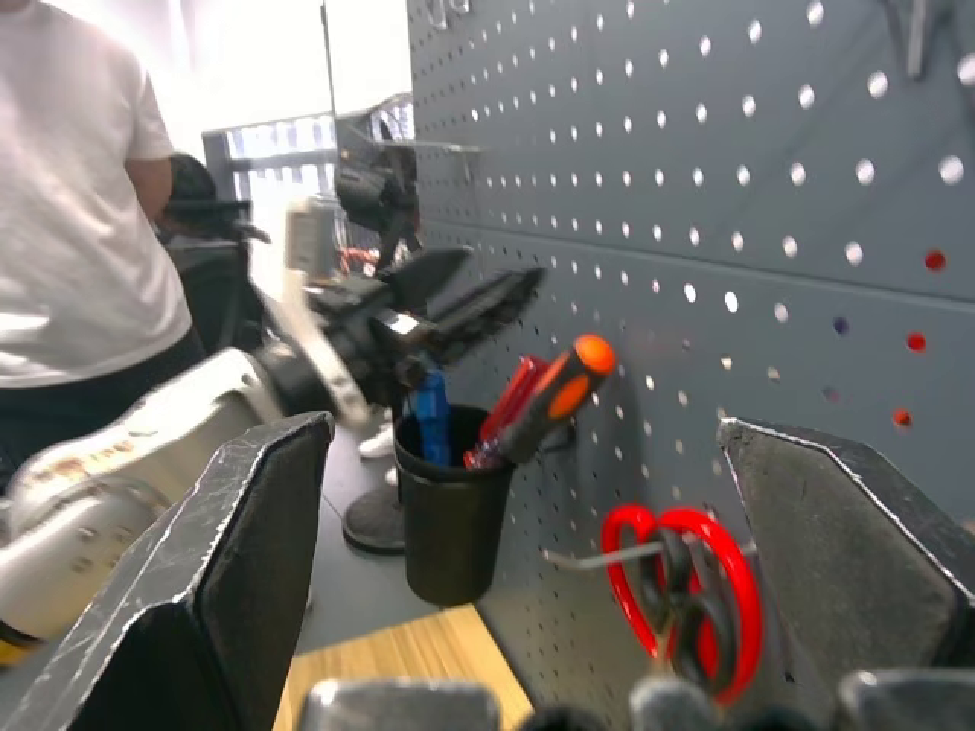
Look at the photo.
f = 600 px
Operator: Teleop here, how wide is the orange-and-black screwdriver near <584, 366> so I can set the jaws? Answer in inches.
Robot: 1.0 inches
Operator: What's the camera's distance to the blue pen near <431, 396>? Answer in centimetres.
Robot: 35.7 centimetres
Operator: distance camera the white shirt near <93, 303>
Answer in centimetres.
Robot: 95.9 centimetres
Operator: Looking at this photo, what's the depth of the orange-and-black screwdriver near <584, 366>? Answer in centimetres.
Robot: 30.9 centimetres
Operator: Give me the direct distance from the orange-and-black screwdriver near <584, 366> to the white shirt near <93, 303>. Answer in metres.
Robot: 0.945 metres
